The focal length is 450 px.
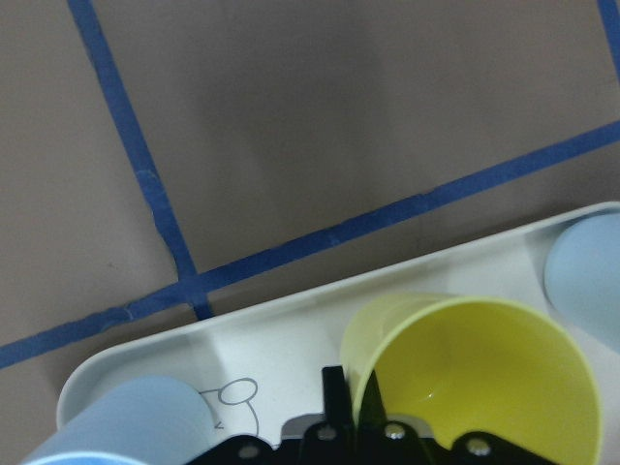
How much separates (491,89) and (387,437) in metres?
0.177

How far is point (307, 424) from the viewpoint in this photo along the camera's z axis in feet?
0.398

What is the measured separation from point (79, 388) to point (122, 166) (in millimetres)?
103

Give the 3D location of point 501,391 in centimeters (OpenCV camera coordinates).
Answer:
(7.5, 6.2, 17.8)

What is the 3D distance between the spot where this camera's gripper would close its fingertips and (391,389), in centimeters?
6.0

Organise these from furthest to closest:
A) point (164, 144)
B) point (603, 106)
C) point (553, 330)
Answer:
point (603, 106), point (164, 144), point (553, 330)

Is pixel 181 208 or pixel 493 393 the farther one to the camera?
pixel 181 208

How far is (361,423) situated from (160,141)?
0.150m

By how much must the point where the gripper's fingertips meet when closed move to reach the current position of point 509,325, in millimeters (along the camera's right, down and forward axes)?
(60, -24, 6)

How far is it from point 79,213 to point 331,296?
4.84 inches

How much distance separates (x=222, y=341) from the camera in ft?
0.707

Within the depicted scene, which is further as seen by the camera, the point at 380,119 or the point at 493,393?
the point at 380,119

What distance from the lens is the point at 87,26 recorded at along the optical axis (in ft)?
0.647

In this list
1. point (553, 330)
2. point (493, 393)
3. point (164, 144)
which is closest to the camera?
point (553, 330)

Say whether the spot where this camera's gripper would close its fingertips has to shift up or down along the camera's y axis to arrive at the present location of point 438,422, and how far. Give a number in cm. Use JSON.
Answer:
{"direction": "down", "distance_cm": 2.6}

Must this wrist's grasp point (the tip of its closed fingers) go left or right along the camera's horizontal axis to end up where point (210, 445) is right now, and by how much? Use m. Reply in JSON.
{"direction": "left", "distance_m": 0.056}

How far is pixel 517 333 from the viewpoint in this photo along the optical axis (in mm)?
164

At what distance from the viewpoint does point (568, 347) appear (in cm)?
14.6

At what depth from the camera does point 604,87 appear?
0.226m

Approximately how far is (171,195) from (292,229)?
0.058 m

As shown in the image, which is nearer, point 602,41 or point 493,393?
point 493,393

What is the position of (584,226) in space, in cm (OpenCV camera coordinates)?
(12.8, -0.4, 21.0)

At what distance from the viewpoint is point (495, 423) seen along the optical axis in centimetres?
17.7

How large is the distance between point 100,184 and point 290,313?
106 millimetres

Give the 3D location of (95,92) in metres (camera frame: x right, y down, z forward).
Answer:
(-0.097, -0.063, 0.200)

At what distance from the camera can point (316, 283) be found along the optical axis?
221mm

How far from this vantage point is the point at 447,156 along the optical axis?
0.221m
